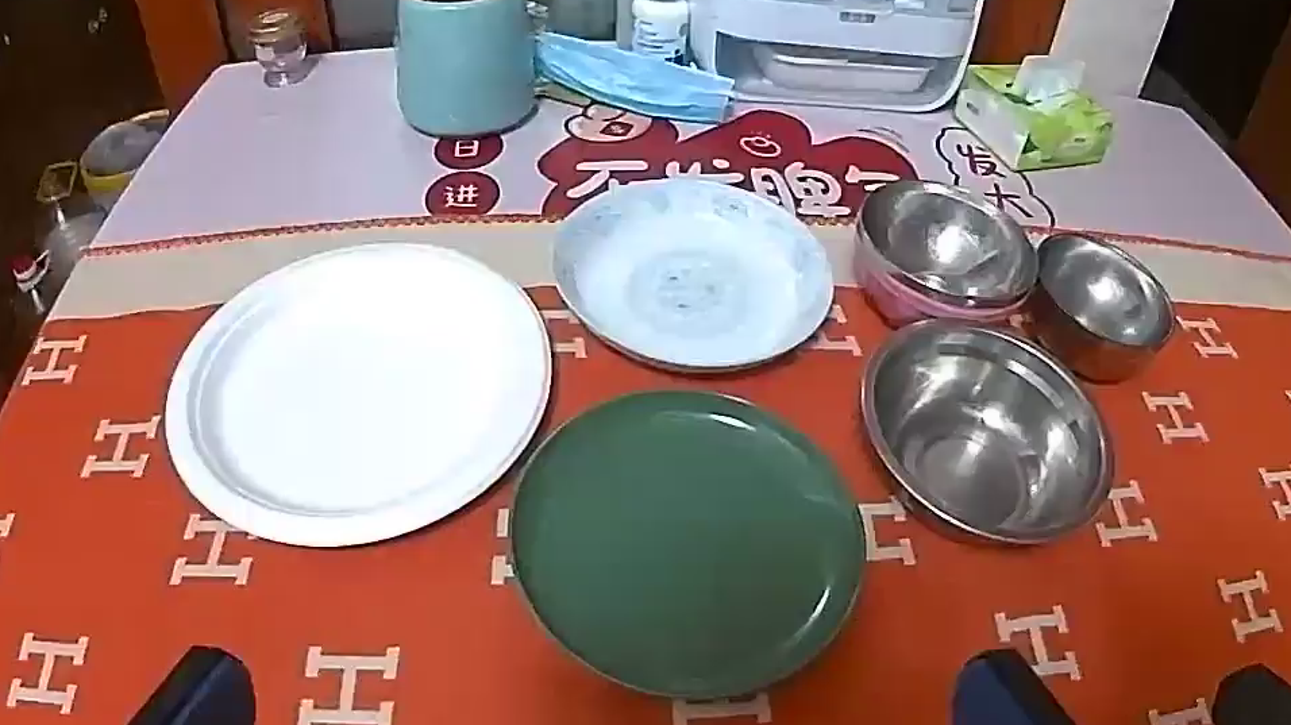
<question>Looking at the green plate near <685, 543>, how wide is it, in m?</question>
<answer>0.177m or so.</answer>
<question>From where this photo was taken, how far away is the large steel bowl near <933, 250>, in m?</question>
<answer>It's roughly 0.512m from the lens.</answer>
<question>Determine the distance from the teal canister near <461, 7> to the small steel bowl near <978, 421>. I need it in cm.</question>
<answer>I get 46.2cm.</answer>
